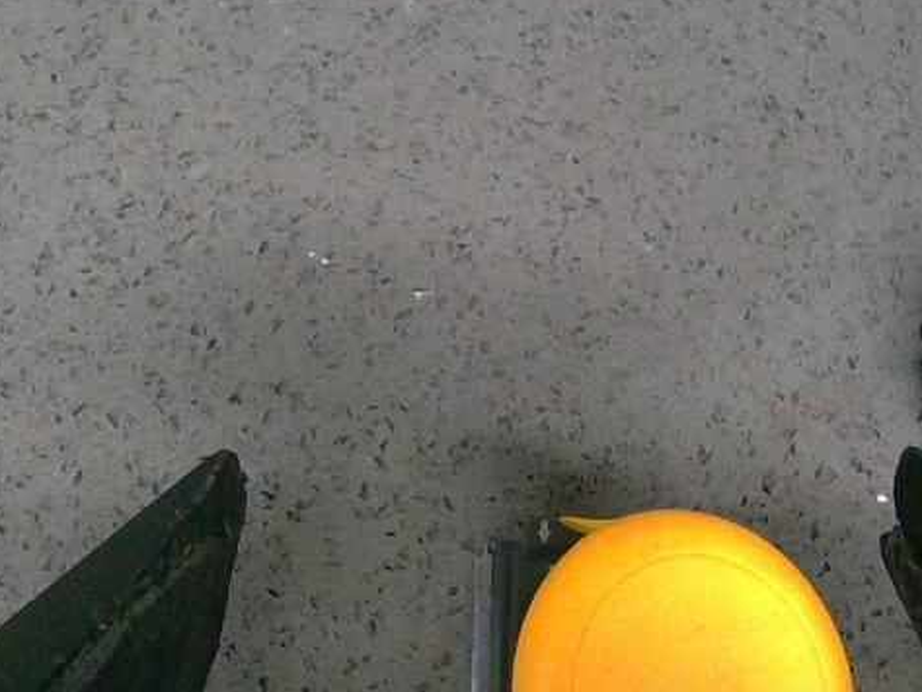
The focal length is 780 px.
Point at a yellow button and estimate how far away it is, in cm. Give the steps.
Location: (675, 638)
Edge pixels: (521, 633), (837, 633)
Size in pixels = 837 − 521 = 316 px
Physical size ≈ 3.5 cm
Depth = focal length × physical size ÷ size in pixels = 780 × 3.5 ÷ 316 = 8.6 cm
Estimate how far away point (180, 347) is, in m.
0.160
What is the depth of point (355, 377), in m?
0.163
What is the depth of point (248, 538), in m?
0.148
